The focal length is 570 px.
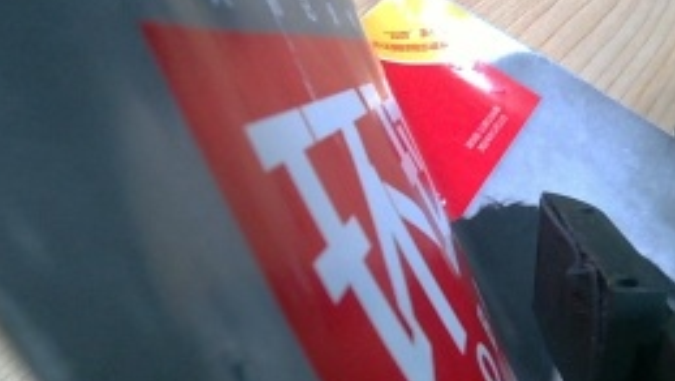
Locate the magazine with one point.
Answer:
(360,223)

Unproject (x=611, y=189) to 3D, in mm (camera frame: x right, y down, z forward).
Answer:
(86, -1, 168)

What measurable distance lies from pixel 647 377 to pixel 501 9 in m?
0.170

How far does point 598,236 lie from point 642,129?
0.368 feet

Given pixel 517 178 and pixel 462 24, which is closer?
pixel 517 178

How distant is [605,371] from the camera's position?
0.238 ft

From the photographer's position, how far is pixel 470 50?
0.625 feet

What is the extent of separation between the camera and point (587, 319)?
77 millimetres

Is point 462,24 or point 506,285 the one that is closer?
point 506,285

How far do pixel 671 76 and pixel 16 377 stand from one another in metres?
0.226

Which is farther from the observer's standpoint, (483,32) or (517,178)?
(483,32)

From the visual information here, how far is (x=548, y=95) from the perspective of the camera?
0.182 metres

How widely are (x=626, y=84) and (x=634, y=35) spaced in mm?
28

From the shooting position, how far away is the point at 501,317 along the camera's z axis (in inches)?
5.70

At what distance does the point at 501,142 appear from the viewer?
0.570ft

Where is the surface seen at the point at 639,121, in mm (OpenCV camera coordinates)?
(100, -23, 177)

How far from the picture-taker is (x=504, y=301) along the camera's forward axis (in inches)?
5.84

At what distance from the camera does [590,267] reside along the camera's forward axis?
0.077 meters
